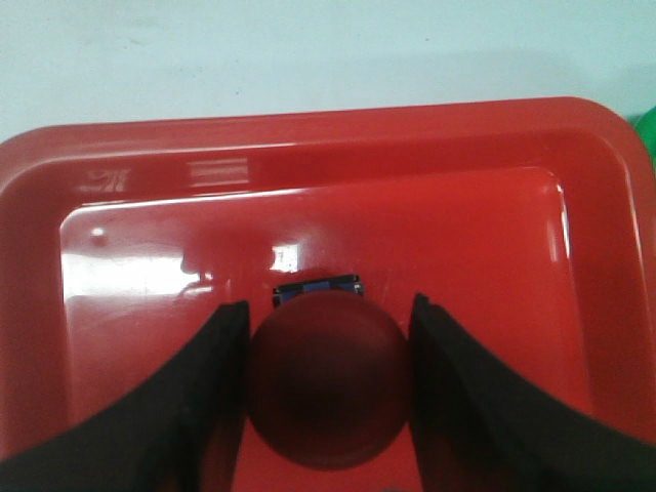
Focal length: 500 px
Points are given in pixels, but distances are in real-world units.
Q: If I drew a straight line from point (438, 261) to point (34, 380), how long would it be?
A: Roughly 16.7 cm.
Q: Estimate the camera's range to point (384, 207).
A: I'd estimate 22.5 cm.
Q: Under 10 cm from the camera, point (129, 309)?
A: no
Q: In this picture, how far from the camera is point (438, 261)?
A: 23.0 cm from the camera.
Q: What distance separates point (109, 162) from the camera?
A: Roughly 18.2 cm.
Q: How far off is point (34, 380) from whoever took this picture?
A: That's 18.1 cm.
